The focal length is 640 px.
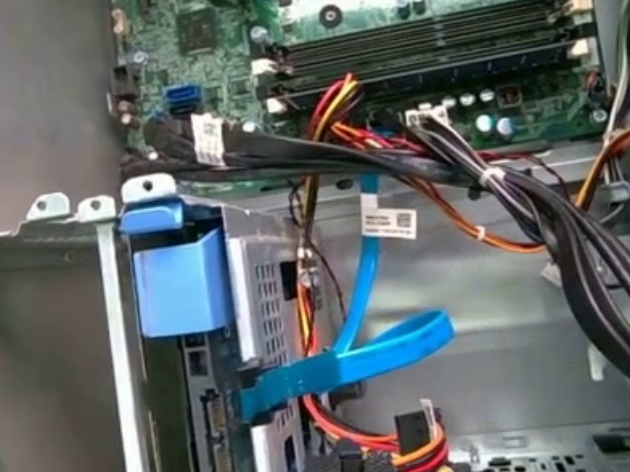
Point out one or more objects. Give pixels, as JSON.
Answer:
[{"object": "blue wire", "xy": [355, 357]}]

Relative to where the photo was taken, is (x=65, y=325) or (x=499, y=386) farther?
(x=499, y=386)

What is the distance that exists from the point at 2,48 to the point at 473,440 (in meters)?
0.281

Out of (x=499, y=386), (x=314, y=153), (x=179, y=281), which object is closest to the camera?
(x=179, y=281)

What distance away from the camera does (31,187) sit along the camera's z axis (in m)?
0.262

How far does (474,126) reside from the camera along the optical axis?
1.002 ft

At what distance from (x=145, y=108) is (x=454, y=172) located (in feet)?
0.573

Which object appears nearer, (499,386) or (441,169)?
(441,169)

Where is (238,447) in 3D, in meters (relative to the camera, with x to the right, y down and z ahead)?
(-0.023, 0.064, 0.194)

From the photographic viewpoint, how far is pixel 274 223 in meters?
0.252

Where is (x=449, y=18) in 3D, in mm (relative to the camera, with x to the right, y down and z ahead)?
(64, -104, 305)

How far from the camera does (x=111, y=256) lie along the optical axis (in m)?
0.195

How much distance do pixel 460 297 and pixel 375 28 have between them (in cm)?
14.1

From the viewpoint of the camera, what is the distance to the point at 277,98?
302 mm

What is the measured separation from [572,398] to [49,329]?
0.804ft

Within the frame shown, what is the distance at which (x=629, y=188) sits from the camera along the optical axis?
0.265 m

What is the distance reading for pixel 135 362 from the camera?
195mm

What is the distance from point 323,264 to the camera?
0.982 feet
